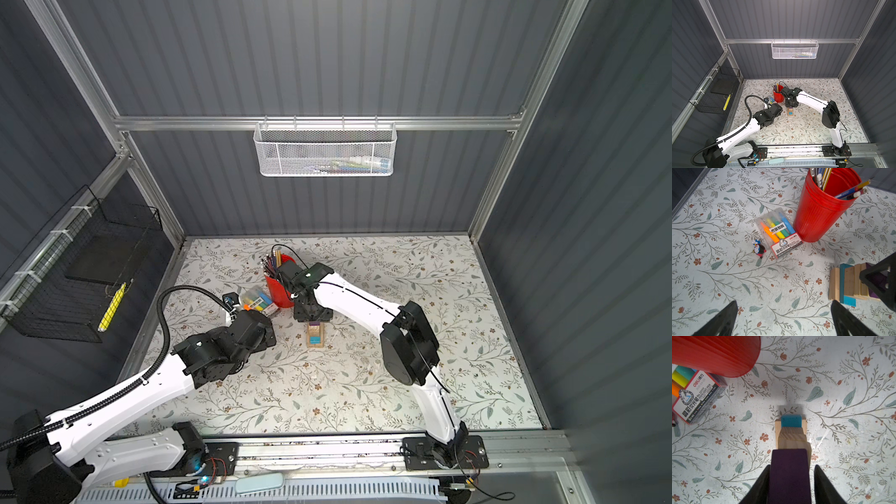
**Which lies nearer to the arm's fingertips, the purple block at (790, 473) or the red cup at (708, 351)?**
Go with the purple block.

